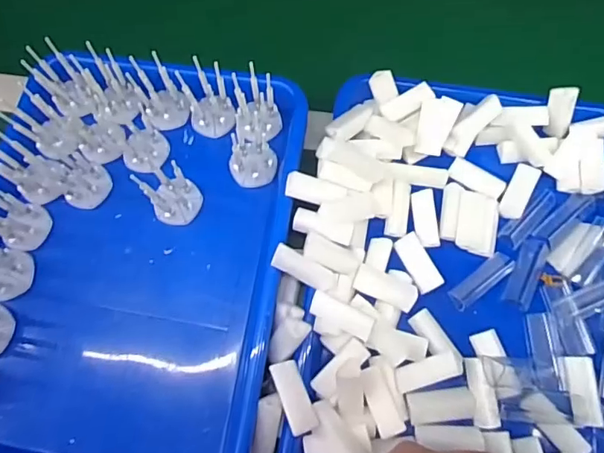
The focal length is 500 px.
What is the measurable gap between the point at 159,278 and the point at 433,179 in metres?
0.238

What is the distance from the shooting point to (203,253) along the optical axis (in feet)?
1.327

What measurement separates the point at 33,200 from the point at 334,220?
24.8 centimetres

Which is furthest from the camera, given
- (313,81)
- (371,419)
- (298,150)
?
(313,81)

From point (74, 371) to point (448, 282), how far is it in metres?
0.292

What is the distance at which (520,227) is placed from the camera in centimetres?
41.7

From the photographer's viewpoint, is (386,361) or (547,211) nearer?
(386,361)

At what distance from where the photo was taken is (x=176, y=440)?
0.368 metres

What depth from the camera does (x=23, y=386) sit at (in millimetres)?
375

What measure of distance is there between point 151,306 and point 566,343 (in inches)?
12.32

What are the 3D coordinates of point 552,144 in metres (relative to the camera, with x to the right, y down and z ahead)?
(0.209, -0.071, 0.424)

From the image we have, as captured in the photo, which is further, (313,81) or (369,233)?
(313,81)

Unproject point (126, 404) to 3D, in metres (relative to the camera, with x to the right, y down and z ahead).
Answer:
(-0.128, 0.126, 0.376)

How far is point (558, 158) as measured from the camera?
42.3 centimetres

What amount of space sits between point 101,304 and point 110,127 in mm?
144

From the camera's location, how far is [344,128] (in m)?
0.411

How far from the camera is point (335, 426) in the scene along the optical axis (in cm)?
36.0

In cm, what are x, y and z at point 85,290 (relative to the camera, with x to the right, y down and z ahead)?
(-17.2, 4.8, 39.7)

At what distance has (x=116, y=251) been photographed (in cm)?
40.1

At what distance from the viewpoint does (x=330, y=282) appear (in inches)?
14.98

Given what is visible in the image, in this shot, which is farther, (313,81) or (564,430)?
(313,81)

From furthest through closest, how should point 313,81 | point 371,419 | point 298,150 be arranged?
point 313,81, point 298,150, point 371,419

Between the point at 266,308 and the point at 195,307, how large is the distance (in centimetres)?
6.3
